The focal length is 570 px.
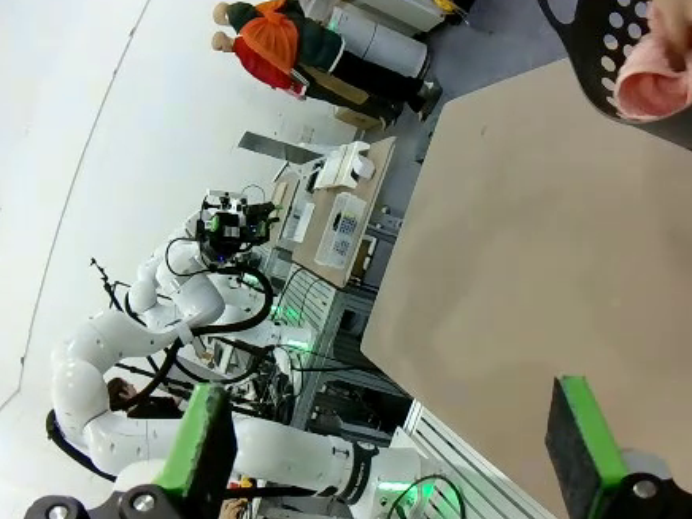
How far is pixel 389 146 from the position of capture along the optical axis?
87.01 inches

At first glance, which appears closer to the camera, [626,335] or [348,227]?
[626,335]

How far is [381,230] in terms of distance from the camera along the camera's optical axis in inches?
86.43

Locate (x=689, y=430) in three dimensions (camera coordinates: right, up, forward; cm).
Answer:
(30.1, -15.4, 42.8)

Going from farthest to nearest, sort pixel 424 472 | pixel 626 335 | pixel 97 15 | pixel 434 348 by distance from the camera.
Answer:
pixel 97 15 → pixel 424 472 → pixel 434 348 → pixel 626 335

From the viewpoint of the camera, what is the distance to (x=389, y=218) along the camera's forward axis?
7.278 feet

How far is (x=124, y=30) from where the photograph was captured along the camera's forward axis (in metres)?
4.02

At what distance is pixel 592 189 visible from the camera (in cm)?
67.5

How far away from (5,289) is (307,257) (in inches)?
124.50

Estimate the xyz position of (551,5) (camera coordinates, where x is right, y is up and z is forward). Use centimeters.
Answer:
(108.4, 134.4, 270.2)

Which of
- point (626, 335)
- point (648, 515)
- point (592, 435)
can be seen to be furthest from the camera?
point (626, 335)

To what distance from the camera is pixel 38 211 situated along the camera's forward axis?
4128 mm

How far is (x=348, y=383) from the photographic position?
2271mm

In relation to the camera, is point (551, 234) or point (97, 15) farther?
point (97, 15)

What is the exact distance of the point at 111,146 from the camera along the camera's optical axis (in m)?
4.22

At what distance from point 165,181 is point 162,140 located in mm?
328

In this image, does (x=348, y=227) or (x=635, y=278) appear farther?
(x=348, y=227)

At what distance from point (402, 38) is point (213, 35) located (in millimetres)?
1484

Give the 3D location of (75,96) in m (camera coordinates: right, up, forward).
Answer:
(-2.132, 1.260, 4.034)

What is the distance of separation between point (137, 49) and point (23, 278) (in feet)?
6.75

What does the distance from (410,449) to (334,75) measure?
10.926 ft

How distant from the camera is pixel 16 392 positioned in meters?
4.31

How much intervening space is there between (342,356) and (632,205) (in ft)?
5.78
